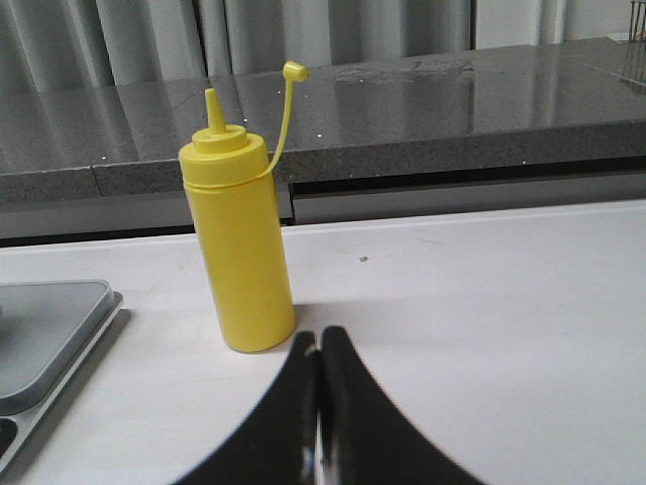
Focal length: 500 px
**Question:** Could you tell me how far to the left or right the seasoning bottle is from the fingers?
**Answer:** Estimate: 2.6in to the left.

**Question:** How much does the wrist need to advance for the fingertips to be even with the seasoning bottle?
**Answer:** Looks like 8.9in.

